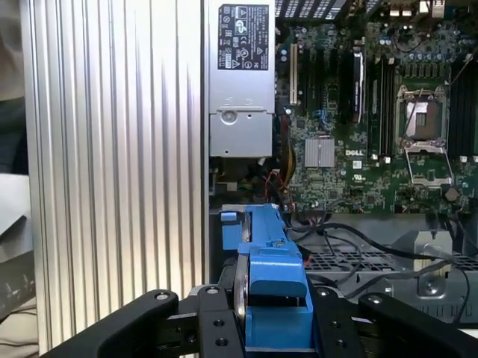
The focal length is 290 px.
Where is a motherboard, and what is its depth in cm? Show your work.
Location: (397, 154)
Endpoints: (376, 22), (378, 212)
Span in pixels = √((378 - 376)² + (212 - 22)²) = 190 px
Physical span ≈ 28.5 cm
Distance from the camera = focal length × physical span / span in pixels = 290 × 28.5 / 190 = 43.5 cm
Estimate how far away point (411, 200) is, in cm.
44.5
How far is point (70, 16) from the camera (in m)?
0.447
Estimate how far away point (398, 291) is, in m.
0.370
